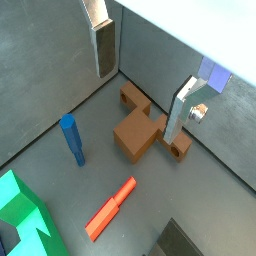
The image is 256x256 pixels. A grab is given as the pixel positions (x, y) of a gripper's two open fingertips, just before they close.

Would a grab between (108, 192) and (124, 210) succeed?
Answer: Yes

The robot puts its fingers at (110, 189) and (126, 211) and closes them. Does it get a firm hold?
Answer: Yes

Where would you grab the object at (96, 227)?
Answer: [[104, 194], [121, 220]]

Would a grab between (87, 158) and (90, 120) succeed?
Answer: No

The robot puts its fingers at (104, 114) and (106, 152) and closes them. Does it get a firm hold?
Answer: No

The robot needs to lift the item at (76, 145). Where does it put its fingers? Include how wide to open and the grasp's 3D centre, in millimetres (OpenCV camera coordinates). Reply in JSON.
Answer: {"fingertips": [[59, 144], [85, 129]], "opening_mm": 44, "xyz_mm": [-86, 10, 256]}

